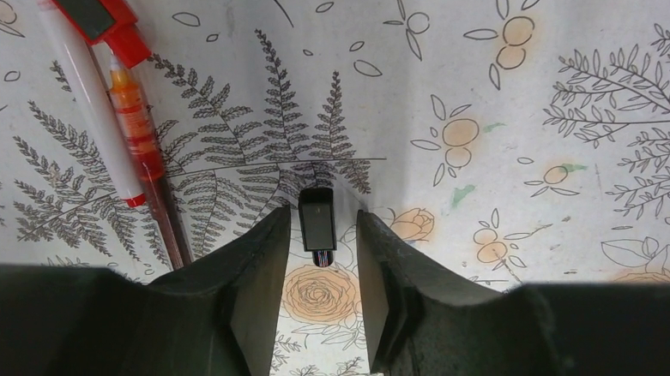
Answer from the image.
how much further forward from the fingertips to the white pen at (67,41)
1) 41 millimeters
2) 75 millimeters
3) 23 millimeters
3) 23 millimeters
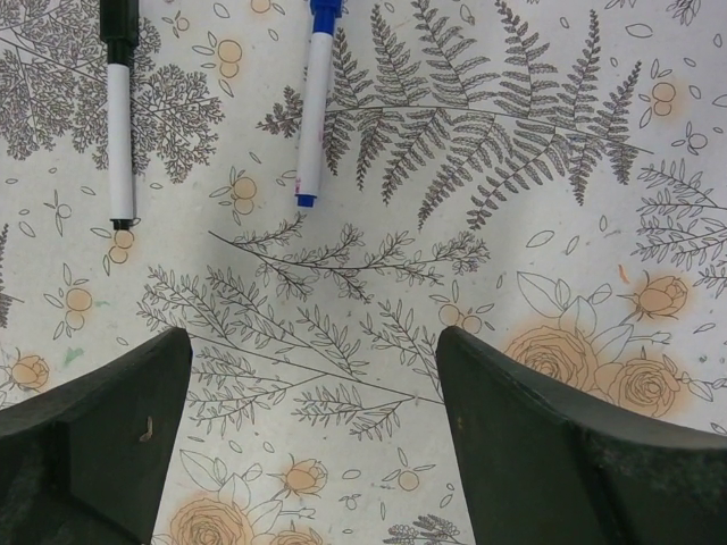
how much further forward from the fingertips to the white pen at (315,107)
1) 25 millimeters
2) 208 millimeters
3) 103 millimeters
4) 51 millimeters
3) 103 millimeters
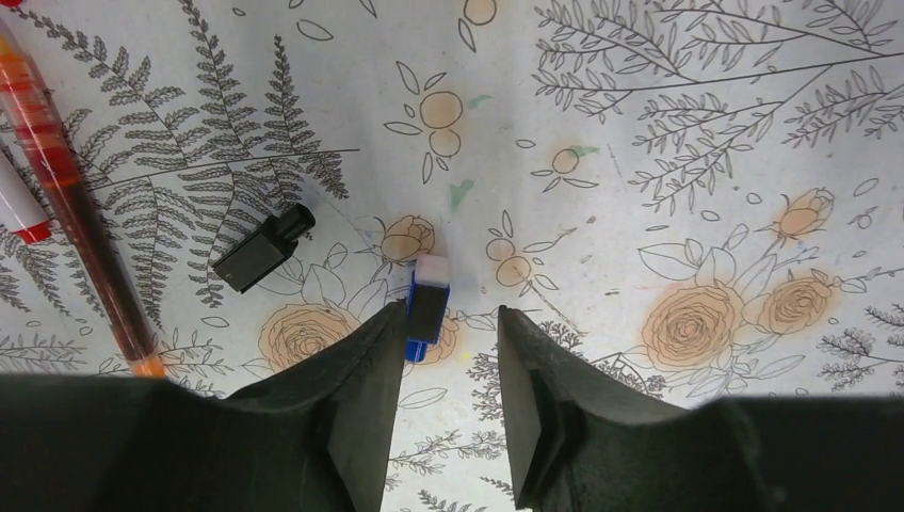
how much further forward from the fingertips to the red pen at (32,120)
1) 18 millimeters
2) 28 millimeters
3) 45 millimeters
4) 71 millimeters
2) 28 millimeters
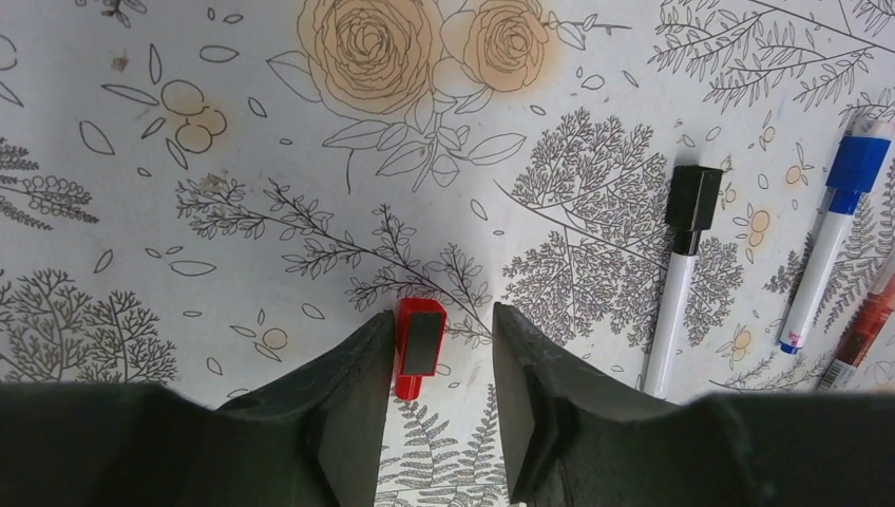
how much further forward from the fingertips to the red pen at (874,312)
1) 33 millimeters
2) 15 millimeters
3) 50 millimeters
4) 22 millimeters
3) 50 millimeters
